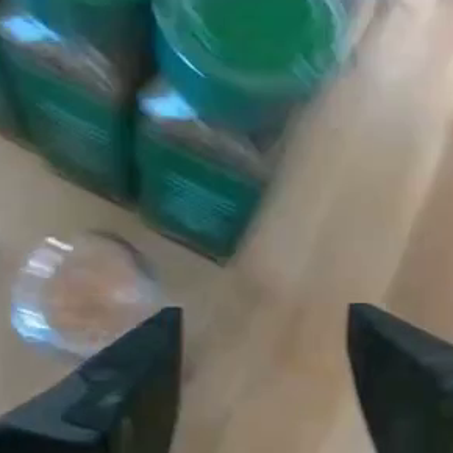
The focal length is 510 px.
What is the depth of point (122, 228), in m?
0.206
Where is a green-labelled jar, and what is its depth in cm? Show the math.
Location: (205, 171)
Edge pixels: (137, 143), (257, 208)
Apparent span = √((257 - 137)² + (208 - 143)²) = 136 px
Actual span ≈ 3.8 cm
Distance from the camera = focal length × actual span / apparent span = 510 × 3.8 / 136 = 14.2 cm
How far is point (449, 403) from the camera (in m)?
0.067
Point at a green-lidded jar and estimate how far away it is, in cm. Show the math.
Location: (250, 16)
Edge pixels: (156, 42), (344, 42)
Apparent span = 344 - 156 = 188 px
Actual span ≈ 4.3 cm
Distance from the camera = focal length × actual span / apparent span = 510 × 4.3 / 188 = 11.7 cm
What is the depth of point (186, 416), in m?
0.226
